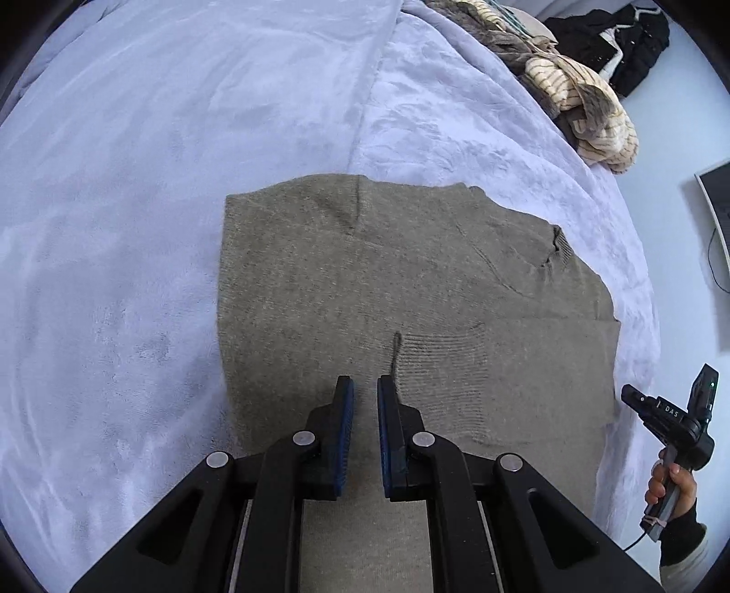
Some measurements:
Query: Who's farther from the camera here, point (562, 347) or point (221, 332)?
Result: point (562, 347)
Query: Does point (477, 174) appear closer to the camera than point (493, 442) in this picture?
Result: no
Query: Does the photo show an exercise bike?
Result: no
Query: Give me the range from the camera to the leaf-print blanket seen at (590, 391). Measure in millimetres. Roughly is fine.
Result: leaf-print blanket not found
